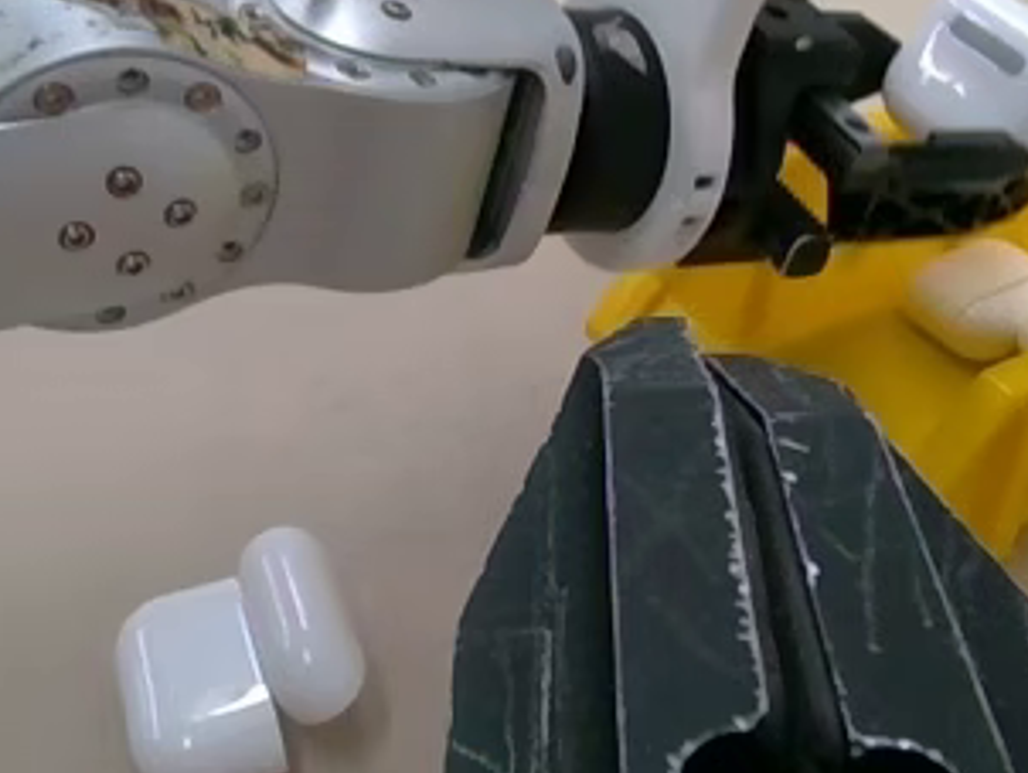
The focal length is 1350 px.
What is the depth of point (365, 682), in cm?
31.0
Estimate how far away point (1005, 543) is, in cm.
34.1
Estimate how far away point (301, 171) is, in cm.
24.0
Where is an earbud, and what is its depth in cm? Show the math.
Position in the image: (219, 658)
Opposite edges: (124, 709), (347, 625)
Apparent span = √((347 − 124)² + (709 − 625)²) = 238 px
Physical span ≈ 5.1 cm
Distance = focal length × physical span ÷ apparent span = 1350 × 5.1 ÷ 238 = 28.9 cm
